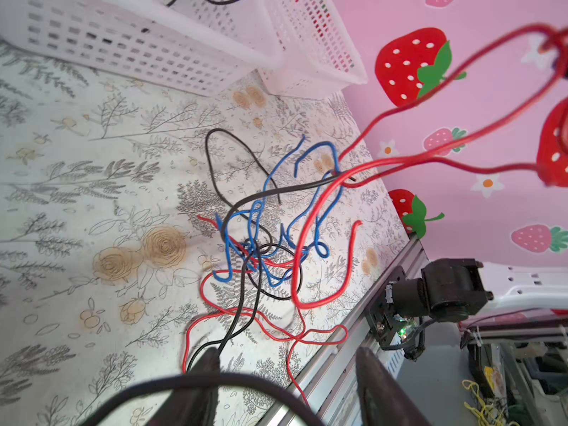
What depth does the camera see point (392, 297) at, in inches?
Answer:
Roughly 17 in.
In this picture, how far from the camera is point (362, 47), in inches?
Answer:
Roughly 27 in.
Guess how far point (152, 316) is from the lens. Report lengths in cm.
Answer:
Roughly 20 cm.
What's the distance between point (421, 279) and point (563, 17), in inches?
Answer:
Roughly 21 in.
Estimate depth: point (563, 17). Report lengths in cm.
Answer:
Roughly 45 cm.
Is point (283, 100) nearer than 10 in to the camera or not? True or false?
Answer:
False.
